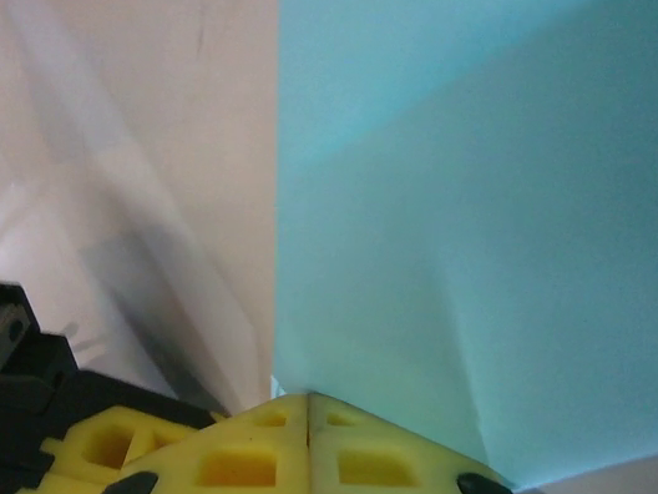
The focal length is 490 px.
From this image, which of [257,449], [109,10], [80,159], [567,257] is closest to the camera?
[567,257]

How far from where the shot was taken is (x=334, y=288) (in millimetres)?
78

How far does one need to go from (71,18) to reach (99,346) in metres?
0.15

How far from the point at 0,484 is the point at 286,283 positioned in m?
0.07

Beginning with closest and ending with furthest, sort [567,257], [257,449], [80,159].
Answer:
[567,257] → [257,449] → [80,159]

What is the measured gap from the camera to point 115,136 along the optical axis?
11.9 cm

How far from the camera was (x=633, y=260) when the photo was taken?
4.6cm

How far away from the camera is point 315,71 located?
0.06 m

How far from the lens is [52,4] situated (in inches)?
4.59

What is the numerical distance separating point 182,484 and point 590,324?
0.05m

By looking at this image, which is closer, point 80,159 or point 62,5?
point 62,5

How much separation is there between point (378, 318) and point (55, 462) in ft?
0.26

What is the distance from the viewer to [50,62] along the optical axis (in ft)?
0.43

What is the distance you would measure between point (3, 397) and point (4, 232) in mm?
243

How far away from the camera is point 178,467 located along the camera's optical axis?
0.211 ft

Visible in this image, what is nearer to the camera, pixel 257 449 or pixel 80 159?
pixel 257 449

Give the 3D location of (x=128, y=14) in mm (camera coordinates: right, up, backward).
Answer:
(-39, 45, -93)

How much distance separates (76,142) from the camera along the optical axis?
0.462 ft

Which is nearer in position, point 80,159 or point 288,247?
point 288,247

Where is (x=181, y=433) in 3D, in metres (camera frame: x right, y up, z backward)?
(-0.036, -0.045, -0.117)

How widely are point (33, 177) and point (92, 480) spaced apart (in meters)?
0.14

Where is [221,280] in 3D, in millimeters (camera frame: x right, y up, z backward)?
(-24, -7, -106)

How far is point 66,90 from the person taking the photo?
0.429ft
